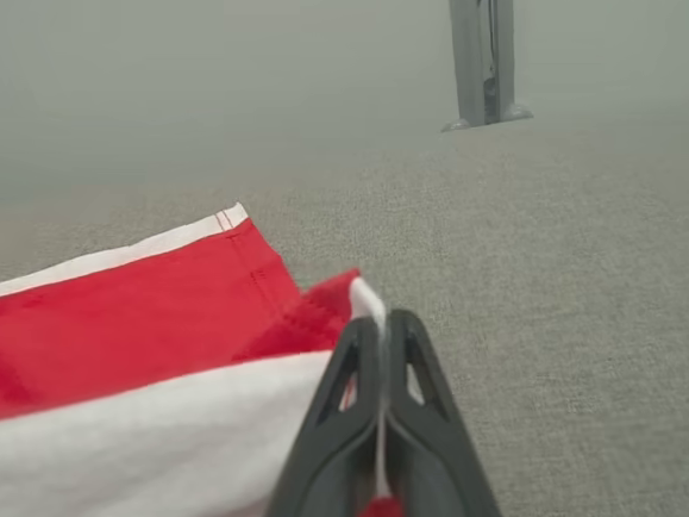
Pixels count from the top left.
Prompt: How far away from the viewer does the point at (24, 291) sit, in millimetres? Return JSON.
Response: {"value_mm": 319}

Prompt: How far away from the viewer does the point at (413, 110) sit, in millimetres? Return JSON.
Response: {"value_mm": 716}

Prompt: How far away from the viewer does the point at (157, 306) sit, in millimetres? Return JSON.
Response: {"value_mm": 292}

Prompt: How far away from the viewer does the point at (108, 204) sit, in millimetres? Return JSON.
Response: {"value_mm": 423}

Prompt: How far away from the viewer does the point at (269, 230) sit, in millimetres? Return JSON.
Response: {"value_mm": 349}

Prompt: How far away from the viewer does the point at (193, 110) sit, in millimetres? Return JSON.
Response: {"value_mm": 721}

